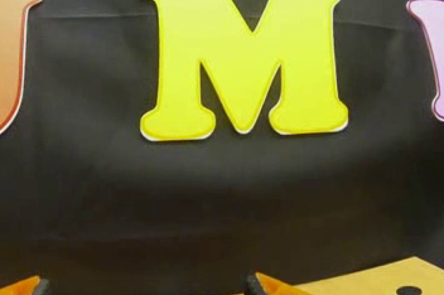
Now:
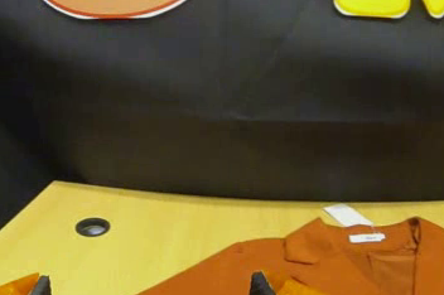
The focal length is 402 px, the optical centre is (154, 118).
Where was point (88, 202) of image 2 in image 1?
out of view
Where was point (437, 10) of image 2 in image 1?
[243, 126]
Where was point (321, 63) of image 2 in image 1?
[128, 185]
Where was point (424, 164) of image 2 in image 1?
[249, 263]
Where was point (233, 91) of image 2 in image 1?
[49, 215]
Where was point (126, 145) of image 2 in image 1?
out of view
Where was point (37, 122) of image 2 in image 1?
out of view
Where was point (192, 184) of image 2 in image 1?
hidden
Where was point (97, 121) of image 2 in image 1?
out of view
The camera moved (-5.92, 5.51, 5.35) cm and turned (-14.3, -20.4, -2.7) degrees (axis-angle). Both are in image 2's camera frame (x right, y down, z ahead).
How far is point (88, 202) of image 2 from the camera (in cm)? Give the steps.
In image 1: out of view, so can't triangulate
Estimated depth: about 68.1 cm
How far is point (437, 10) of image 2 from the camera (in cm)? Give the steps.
In image 1: (243, 126)
Lens distortion: too large to triangulate
Estimated depth: about 44.1 cm
